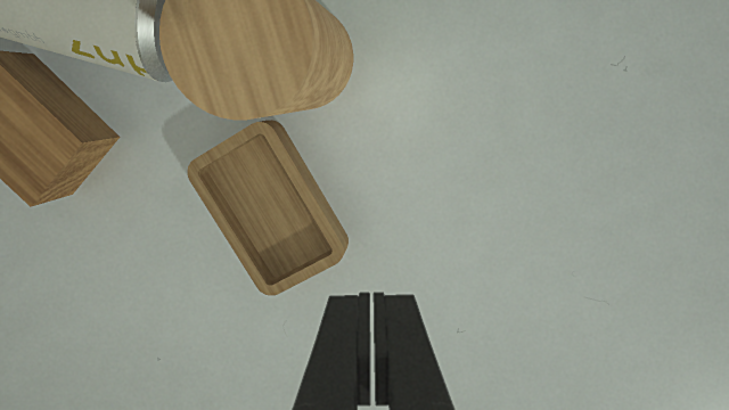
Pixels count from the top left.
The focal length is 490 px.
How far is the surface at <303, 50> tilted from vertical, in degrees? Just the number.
90
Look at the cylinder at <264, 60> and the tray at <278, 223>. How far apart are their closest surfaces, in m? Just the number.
0.008
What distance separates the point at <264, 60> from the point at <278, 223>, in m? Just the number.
0.109
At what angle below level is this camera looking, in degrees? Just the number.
75
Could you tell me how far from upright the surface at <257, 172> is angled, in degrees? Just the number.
90
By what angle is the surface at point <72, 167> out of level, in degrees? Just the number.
90
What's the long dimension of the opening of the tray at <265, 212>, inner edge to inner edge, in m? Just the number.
0.064
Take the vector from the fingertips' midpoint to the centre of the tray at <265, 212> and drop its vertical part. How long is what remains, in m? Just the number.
0.063
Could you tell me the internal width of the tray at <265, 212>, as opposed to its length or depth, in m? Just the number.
0.037
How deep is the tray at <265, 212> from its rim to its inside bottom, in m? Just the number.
0.011
